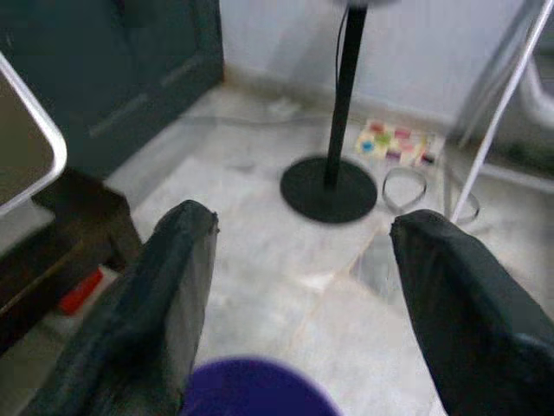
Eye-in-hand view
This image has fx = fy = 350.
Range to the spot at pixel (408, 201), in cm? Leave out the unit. 101.5
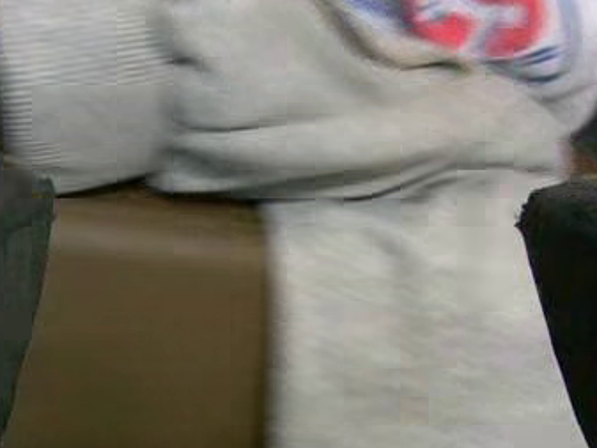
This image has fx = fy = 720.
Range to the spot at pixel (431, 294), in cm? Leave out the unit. 25.5
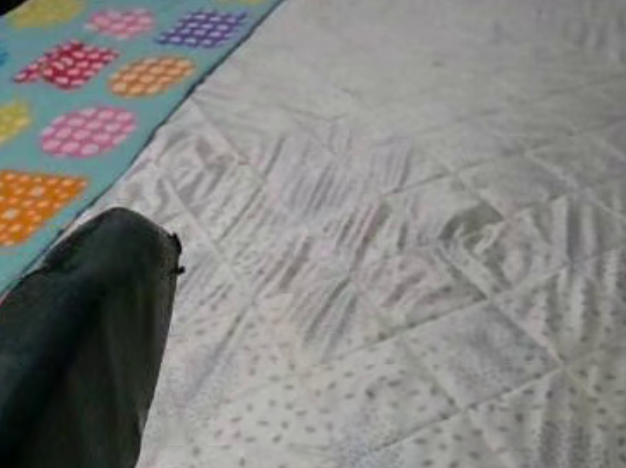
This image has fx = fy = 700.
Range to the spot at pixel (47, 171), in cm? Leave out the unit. 86.0
